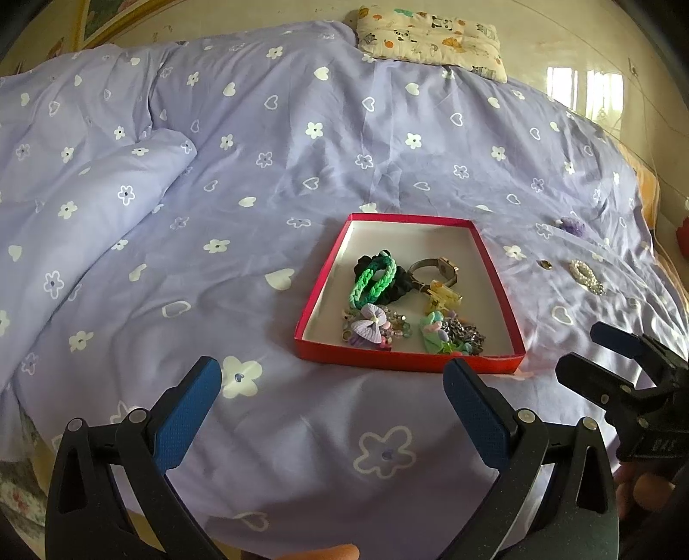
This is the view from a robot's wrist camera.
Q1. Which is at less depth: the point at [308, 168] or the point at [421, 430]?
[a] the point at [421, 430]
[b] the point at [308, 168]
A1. [a]

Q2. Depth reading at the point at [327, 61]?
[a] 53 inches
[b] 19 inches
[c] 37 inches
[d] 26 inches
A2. [b]

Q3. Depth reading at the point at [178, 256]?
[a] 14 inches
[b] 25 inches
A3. [a]

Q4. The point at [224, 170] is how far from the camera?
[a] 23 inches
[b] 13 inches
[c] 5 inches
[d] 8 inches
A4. [a]

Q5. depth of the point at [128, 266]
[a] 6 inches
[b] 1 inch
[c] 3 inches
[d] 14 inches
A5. [d]

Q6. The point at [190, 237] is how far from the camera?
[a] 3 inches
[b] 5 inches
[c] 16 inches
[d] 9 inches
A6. [c]

